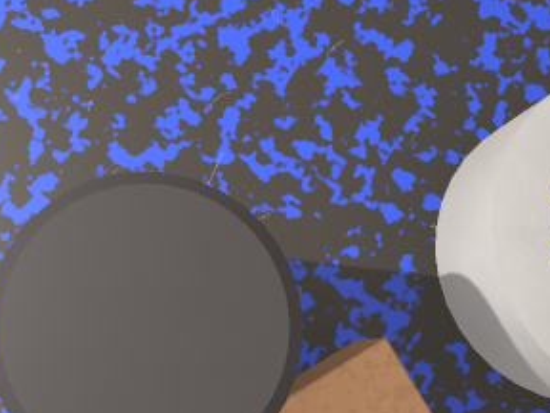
Compute the depth difference, the spot at pixel <283, 39> minus the can at <144, 329>. [inches] Digits only. -> 5.5
Camera-to-spot at pixel <233, 354> range? [inches] Digits only. -> 6.8
What's the z-distance of the spot at pixel <224, 117> from the camera? [inches] Digits only. -> 11.8
From the camera, how far is the spot at pixel <186, 104>? [inches] Digits only. -> 11.7
